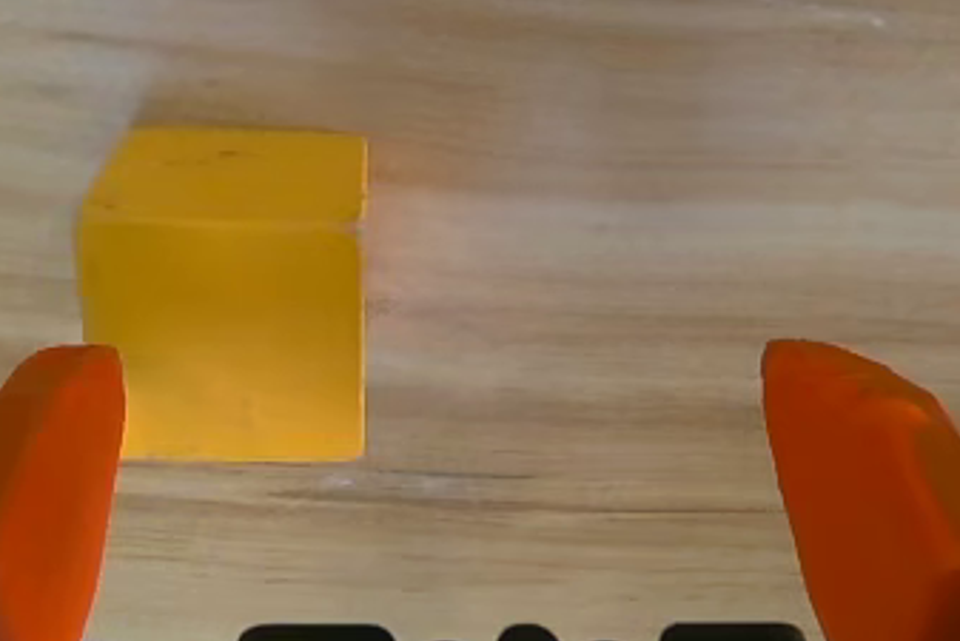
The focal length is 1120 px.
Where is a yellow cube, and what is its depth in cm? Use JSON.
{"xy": [220, 266], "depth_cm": 15.2}
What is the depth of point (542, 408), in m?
0.210
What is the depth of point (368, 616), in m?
0.233
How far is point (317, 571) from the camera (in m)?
0.227
